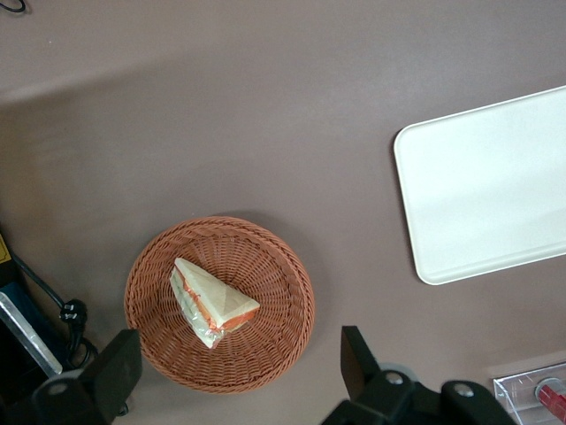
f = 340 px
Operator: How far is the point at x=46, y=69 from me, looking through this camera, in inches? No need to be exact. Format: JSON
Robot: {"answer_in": 20}
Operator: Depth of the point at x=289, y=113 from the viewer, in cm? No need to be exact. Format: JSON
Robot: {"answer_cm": 52}
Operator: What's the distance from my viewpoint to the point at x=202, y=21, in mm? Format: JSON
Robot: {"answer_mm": 500}
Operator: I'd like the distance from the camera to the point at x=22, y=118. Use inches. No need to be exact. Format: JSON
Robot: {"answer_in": 21}
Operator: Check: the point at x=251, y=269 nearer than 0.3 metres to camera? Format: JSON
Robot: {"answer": false}
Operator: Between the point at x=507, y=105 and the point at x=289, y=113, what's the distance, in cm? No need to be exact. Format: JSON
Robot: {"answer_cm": 33}
